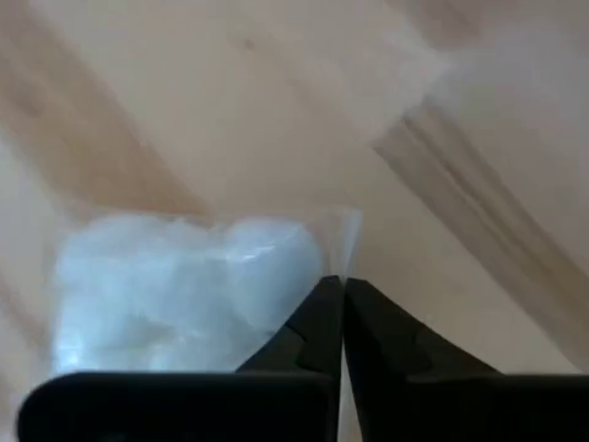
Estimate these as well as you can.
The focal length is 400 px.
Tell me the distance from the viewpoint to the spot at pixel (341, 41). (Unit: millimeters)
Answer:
115 mm or so.
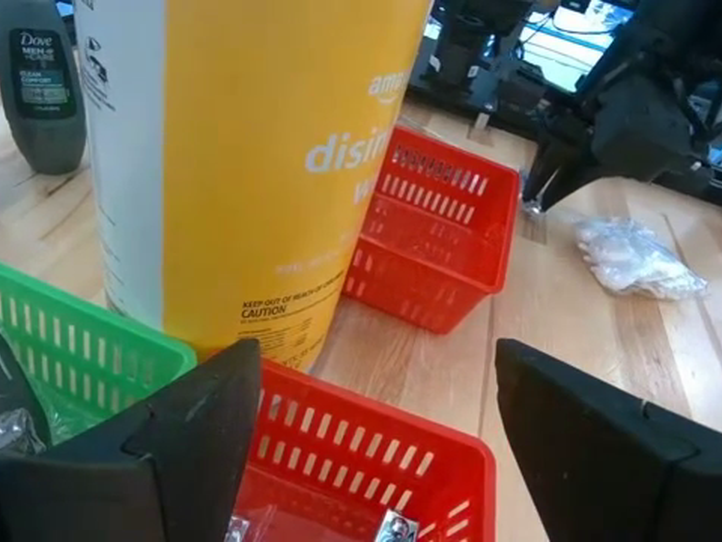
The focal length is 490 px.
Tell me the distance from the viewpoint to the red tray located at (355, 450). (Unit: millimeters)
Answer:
199 mm or so.
